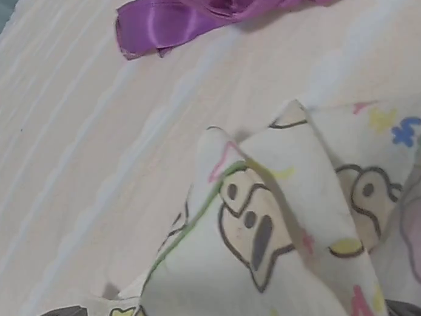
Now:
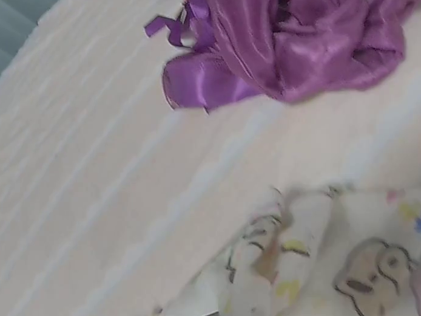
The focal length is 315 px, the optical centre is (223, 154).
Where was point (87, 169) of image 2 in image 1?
[47, 137]
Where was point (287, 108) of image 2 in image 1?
[243, 35]
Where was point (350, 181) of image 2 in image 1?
[315, 104]
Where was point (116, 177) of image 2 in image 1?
[73, 140]
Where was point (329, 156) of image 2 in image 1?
[291, 79]
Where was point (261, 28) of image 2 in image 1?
out of view
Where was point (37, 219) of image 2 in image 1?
[4, 197]
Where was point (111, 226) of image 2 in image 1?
[66, 192]
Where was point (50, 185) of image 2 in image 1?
[15, 160]
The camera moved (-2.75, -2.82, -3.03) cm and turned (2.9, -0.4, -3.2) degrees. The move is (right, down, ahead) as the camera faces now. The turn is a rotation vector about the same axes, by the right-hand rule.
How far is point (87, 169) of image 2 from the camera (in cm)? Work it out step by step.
Match in image 1: (47, 137)
Lens distortion: too large to triangulate
Depth by eye ≈ 32.6 cm
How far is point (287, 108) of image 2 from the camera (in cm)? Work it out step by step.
Match in image 1: (243, 35)
Lens distortion: too large to triangulate
Depth by eye ≈ 21.3 cm
